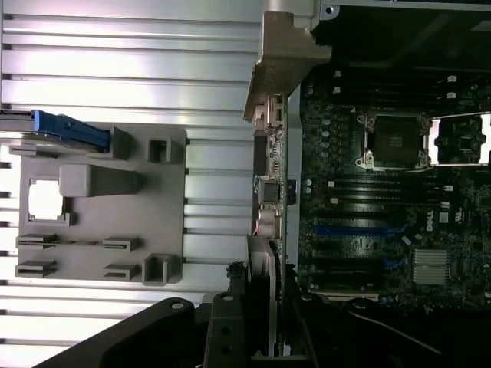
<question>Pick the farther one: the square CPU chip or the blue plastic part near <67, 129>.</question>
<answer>The square CPU chip.</answer>
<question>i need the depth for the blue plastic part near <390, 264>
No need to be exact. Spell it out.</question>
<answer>Three hundred seventy-four millimetres.</answer>
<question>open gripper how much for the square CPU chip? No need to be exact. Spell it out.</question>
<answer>Sixty-one millimetres.</answer>
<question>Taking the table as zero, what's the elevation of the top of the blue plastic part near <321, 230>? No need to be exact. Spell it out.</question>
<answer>Twenty-four millimetres.</answer>
